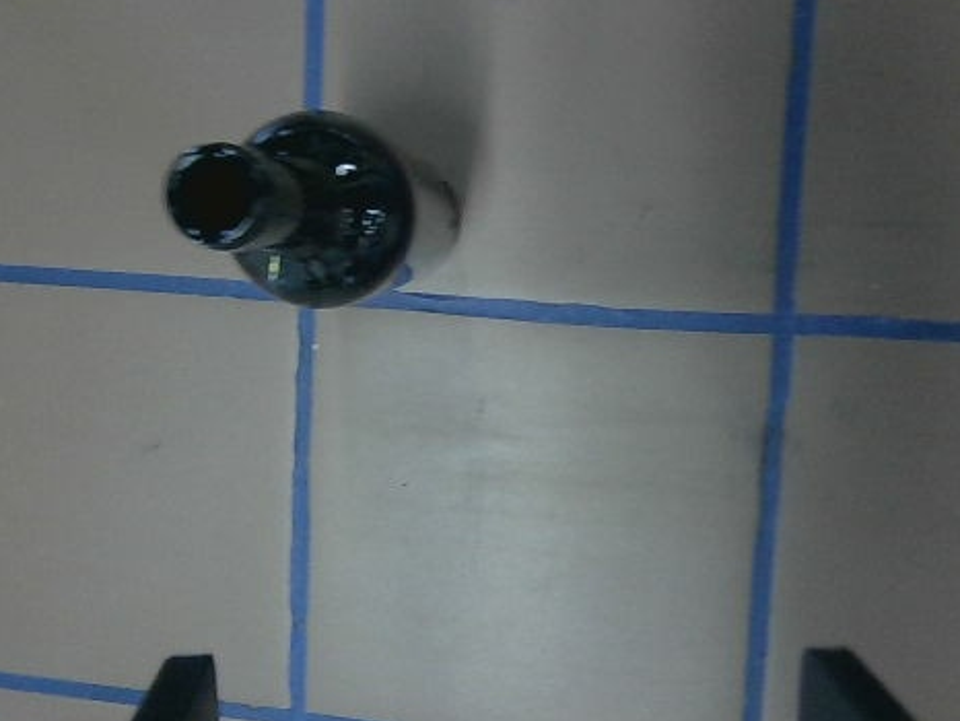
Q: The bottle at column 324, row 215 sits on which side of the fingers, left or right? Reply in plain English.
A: Relative to my fingers, the bottle at column 324, row 215 is on my left.
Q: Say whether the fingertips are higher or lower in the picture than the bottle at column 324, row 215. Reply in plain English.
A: In the picture, the fingertips appear lower than the bottle at column 324, row 215.
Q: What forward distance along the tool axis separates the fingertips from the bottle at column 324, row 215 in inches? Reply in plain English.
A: Looking down the gripper's axis, the fingertips are behind the bottle at column 324, row 215 by 5.6 inches.
